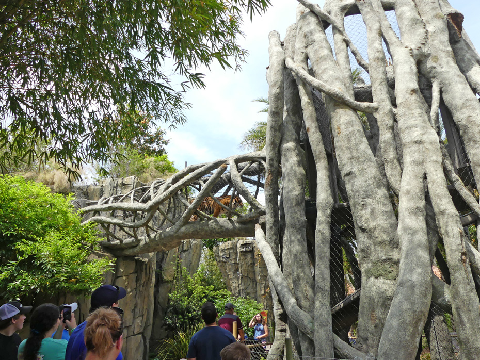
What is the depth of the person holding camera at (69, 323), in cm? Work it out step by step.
Opposite edges: (74, 302), (67, 340)
Actual size ≈ 31.5 cm
Size in pixels = √((74 − 67)² + (340 − 302)²) = 39 px
Focal length ≈ 360 px
Distance = focal length × actual size / size in pixels = 360 × 31.5 / 39 = 290.8 cm
